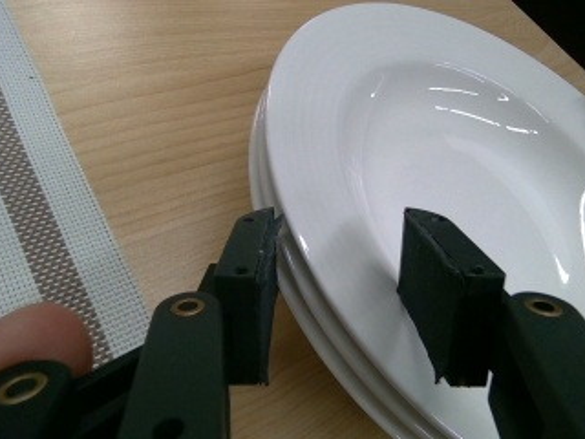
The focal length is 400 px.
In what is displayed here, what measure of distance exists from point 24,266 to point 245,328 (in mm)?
91

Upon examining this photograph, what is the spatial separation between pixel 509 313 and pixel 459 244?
0.02m

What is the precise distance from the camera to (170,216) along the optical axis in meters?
0.15

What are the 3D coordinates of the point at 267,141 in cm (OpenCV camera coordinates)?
(-0.6, -2.0, 10.3)

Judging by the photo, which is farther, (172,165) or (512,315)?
(172,165)

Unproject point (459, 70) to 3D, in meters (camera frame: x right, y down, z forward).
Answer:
(0.081, -0.072, 0.189)

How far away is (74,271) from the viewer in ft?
0.42

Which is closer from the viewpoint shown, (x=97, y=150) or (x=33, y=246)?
(x=33, y=246)

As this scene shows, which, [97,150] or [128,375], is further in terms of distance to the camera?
[97,150]

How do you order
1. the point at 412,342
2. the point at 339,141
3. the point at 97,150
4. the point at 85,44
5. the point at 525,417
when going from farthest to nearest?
the point at 85,44 > the point at 97,150 > the point at 339,141 > the point at 412,342 > the point at 525,417

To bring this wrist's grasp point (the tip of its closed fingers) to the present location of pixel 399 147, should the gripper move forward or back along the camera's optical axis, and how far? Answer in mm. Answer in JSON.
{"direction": "forward", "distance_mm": 65}

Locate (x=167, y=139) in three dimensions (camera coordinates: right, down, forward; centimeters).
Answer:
(-5.3, -3.4, 16.9)

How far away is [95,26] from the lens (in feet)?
0.62

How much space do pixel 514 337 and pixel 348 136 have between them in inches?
3.97

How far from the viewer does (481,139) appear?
199mm

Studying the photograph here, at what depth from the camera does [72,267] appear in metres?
0.13

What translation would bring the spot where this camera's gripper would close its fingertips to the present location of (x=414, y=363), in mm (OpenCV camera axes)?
(14, 24, -26)

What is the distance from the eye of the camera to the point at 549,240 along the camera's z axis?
19.3 cm

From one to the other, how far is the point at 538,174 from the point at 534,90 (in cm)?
4.4

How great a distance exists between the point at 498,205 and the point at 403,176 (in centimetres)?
5.5

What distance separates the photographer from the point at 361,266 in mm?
97

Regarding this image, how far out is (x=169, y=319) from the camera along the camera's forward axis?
65mm

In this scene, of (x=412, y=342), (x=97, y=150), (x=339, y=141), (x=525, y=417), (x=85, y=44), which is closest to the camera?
(x=525, y=417)

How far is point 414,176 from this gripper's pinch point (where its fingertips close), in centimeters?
7.9

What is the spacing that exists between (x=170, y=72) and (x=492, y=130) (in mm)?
163

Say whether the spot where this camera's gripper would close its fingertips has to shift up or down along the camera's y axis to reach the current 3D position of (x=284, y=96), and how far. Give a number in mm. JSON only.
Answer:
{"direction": "up", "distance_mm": 44}

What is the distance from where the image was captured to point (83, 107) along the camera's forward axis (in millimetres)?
163
